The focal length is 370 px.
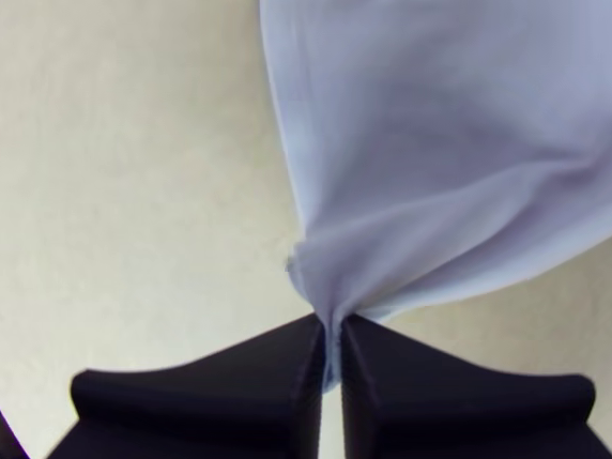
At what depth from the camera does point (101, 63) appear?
163 millimetres

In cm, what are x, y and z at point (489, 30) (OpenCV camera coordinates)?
(9.6, -10.7, 15.9)

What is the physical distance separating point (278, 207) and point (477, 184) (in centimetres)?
9.7

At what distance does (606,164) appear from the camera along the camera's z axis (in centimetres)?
16.3

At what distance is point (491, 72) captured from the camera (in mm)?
161

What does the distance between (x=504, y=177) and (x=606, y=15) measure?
0.153 meters

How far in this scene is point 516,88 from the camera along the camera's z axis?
16.2 centimetres

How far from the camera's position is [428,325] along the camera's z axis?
0.589 ft

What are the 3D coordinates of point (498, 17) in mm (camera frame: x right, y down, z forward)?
(103, -116, 158)

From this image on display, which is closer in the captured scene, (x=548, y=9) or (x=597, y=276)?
(x=548, y=9)

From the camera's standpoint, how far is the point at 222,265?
17.5cm

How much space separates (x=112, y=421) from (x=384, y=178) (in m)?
0.149

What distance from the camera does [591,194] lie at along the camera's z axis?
16.3 centimetres

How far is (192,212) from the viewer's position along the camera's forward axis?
17.2cm

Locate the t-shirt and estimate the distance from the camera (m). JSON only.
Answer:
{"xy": [486, 89], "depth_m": 0.163}
